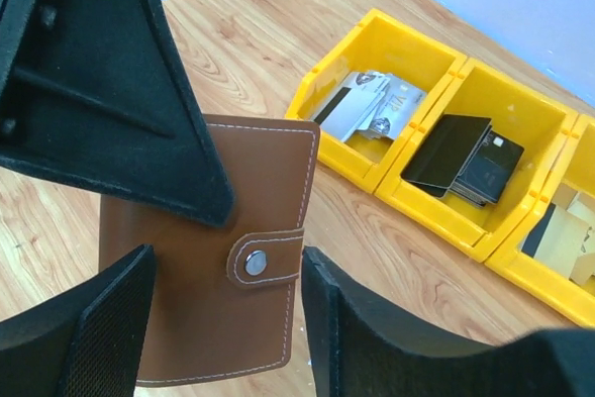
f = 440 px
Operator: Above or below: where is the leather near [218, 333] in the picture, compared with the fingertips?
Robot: below
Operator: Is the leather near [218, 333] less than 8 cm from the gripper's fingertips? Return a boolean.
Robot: true
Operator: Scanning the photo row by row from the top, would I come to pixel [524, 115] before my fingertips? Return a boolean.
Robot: true
